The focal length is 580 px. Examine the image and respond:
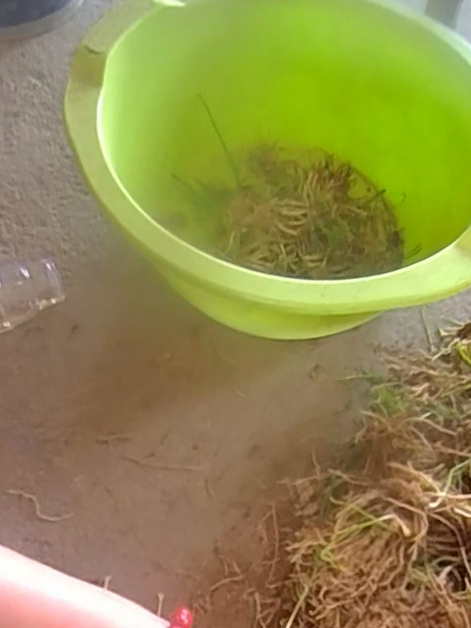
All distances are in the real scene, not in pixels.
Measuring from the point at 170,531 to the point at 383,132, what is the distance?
48.7cm

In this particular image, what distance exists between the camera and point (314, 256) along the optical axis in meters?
0.553

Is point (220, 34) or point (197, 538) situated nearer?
point (197, 538)

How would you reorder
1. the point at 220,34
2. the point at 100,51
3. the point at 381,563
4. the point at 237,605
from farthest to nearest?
1. the point at 220,34
2. the point at 100,51
3. the point at 237,605
4. the point at 381,563

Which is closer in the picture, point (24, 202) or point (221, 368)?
point (221, 368)

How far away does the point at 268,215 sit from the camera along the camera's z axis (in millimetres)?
548

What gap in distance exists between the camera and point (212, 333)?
0.577m

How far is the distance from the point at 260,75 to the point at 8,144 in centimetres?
30.6

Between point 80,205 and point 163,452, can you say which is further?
point 80,205

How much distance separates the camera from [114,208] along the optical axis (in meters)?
0.447

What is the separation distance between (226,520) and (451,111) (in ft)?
1.439

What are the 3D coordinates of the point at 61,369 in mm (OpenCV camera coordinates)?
(-163, 52, 547)

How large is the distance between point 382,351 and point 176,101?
342 millimetres

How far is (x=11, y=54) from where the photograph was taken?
0.771m

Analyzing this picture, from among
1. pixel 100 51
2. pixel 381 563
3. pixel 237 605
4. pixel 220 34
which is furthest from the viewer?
pixel 220 34

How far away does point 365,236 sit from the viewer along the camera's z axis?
61.0 centimetres

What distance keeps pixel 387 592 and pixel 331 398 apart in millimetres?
196

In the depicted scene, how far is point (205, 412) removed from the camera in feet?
1.734

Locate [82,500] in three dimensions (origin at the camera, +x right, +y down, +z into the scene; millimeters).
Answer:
(-126, 154, 480)

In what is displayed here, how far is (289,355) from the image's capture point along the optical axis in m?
0.565

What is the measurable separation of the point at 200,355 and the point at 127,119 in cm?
25.4

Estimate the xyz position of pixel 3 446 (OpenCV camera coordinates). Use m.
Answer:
(-0.200, 0.115, 0.505)

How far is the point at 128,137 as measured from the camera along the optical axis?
0.605 m
